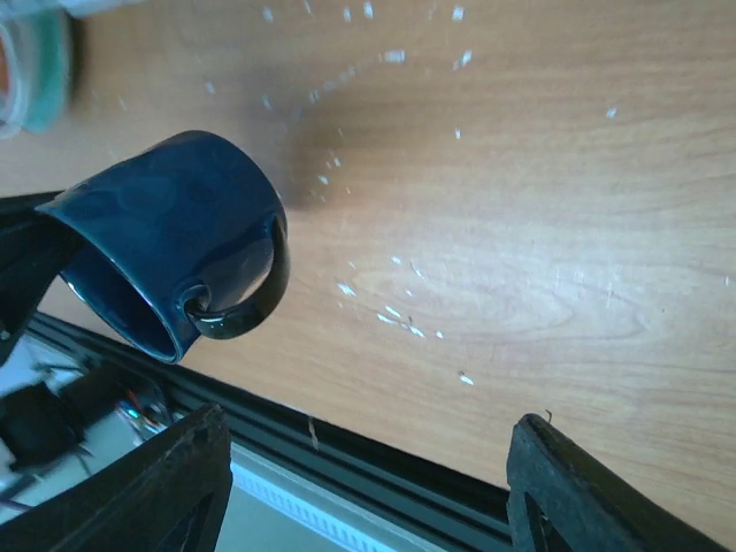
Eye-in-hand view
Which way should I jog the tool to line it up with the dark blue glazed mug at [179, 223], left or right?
Left.
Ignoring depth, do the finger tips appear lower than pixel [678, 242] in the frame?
Yes.
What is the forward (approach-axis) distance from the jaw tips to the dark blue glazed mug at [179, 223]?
3.9 in in the pointing direction.
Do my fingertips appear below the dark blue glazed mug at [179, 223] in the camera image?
Yes.
